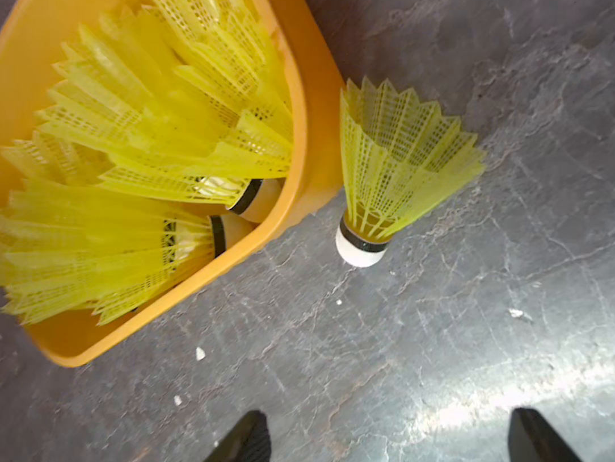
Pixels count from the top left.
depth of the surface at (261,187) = 20.9 centimeters
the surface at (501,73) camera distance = 15.2 centimeters
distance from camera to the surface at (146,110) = 17.0 centimeters
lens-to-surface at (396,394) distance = 20.9 centimeters
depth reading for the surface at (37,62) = 25.4 centimeters
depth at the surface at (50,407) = 43.5 centimeters
